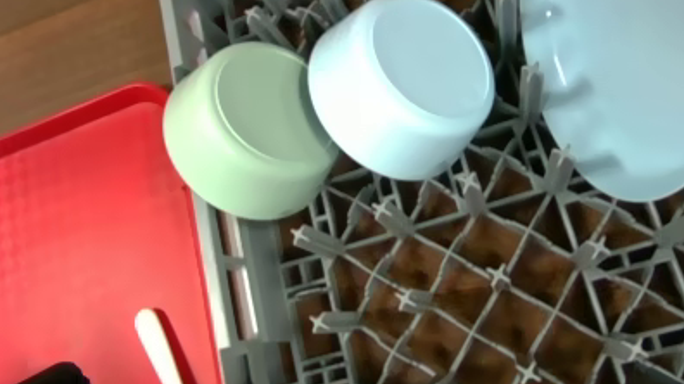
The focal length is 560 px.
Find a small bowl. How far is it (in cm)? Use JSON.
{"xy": [253, 153], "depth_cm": 32.5}
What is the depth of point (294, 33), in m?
0.456
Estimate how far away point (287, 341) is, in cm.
39.4
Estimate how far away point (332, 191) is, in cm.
41.5
